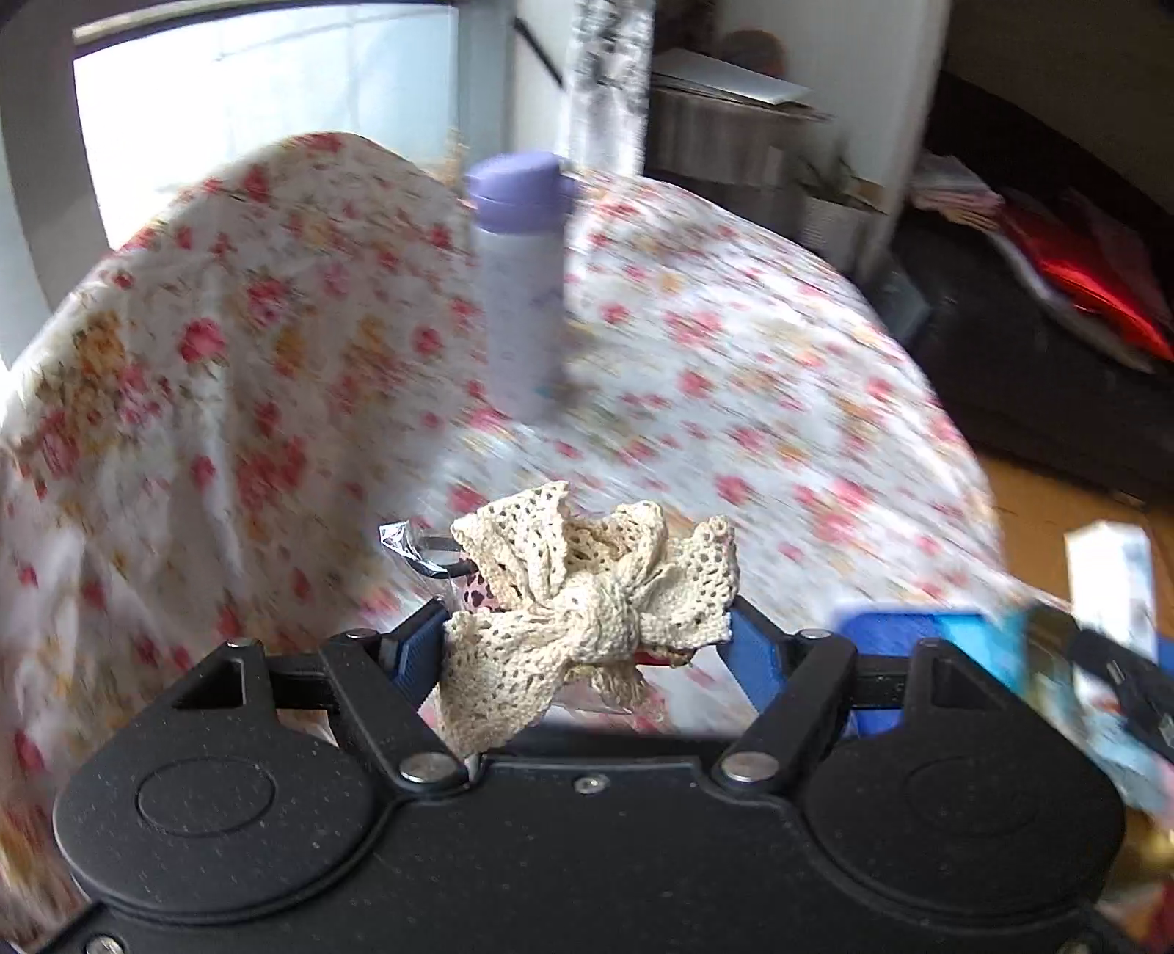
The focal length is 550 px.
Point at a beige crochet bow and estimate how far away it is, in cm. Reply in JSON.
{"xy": [585, 591], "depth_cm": 12.4}
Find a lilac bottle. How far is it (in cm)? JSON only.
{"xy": [519, 194], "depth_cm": 27.5}
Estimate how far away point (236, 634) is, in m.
0.20
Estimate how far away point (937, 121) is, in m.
1.47
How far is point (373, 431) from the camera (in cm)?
33.0
